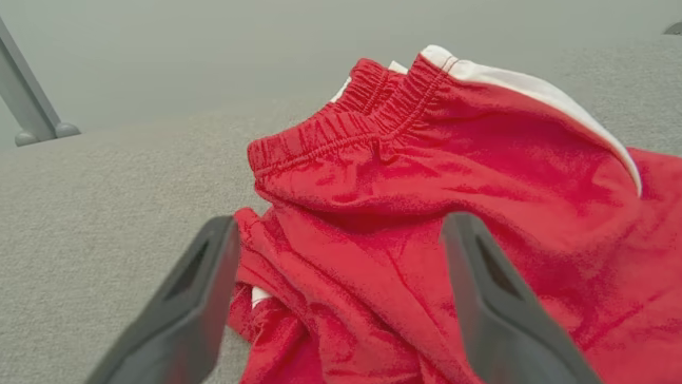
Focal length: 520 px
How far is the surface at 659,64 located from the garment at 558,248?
24.4 centimeters
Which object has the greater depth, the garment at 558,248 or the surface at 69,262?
the surface at 69,262
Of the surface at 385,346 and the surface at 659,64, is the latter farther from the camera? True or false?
true
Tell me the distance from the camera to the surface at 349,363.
18.2 centimeters
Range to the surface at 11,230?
33.9 centimeters
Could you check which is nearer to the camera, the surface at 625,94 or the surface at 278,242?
the surface at 278,242
